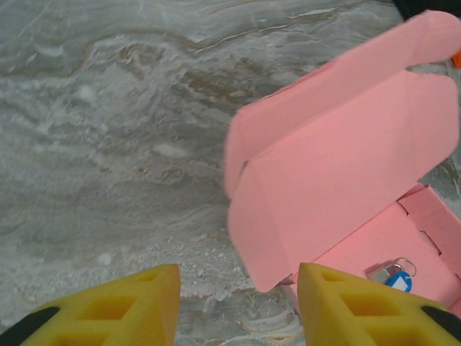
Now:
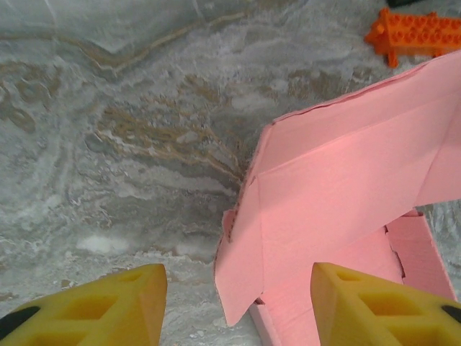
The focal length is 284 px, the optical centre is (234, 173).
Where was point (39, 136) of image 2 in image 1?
[144, 82]
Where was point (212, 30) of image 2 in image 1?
[263, 34]
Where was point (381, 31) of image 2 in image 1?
hidden
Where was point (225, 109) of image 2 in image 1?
[266, 79]
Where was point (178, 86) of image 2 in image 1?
[235, 63]
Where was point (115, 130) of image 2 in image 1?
[190, 83]
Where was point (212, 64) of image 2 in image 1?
[260, 52]
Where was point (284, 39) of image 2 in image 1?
[315, 41]
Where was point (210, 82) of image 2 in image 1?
[258, 63]
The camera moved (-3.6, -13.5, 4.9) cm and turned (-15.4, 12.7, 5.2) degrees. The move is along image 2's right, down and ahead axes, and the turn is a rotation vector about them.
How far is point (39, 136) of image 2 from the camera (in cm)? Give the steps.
Match in image 1: (144, 82)
Lens distortion: small
With the camera's turn undone = (144, 82) rotated by (15.4, -12.7, -5.2) degrees = (34, -16)
Shift in y = -16 - 136 = -152 px
Pixels from centre = -16 - 173 = -189 px
Depth = (focal length * move down - pixels from centre * move ahead) / shift = (284 * (-13.5) - (-189) * 4.9) / (-152) = (-3834 - (-926.1)) / (-152) = -2907.9 / (-152) = 19.1 cm
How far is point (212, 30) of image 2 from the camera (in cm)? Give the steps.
Match in image 1: (263, 34)
Lens distortion: small
With the camera's turn undone = (263, 34) rotated by (15.4, -12.7, -5.2) degrees = (179, -79)
Shift in y = -79 - 30 = -109 px
Pixels from centre = -79 - 173 = -252 px
Depth = (focal length * move down - pixels from centre * move ahead) / shift = (284 * (-13.5) - (-252) * 4.9) / (-109) = (-3834 - (-1234.8)) / (-109) = -2599.2 / (-109) = 23.8 cm
